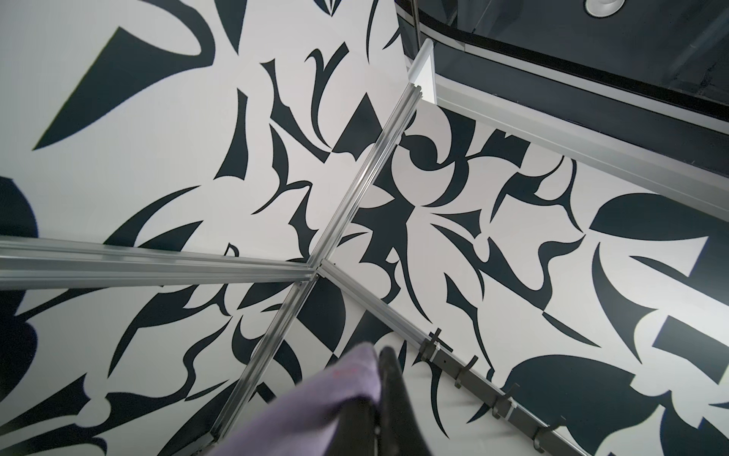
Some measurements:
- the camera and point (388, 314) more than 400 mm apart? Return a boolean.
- true
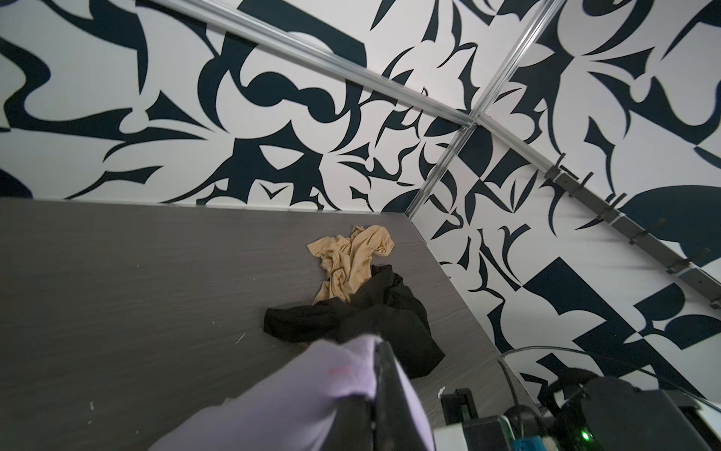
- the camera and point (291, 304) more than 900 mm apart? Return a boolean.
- false
